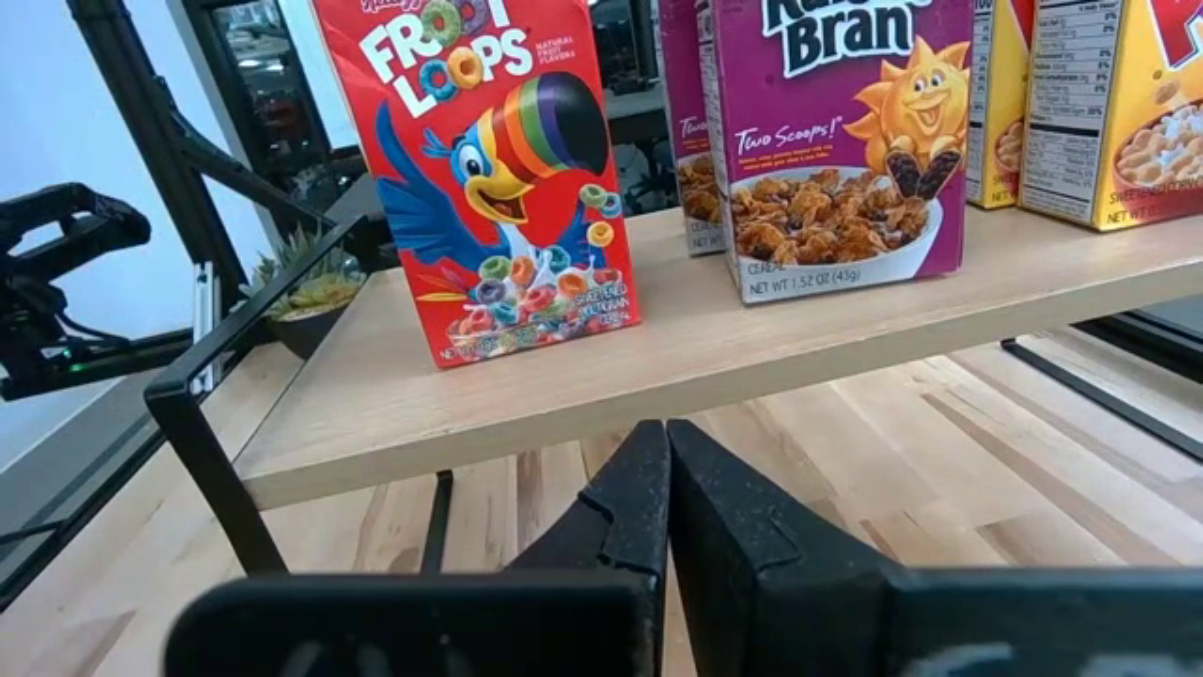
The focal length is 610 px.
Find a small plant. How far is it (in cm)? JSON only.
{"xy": [331, 283], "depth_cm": 62.7}
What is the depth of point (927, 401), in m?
0.392
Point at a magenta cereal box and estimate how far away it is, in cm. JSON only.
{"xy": [833, 74], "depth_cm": 17.9}
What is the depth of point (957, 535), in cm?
29.2
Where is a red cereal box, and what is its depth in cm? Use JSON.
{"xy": [470, 81], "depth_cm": 17.6}
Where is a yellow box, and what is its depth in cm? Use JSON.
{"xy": [1113, 141], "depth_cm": 20.1}
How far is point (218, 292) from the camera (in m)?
0.677
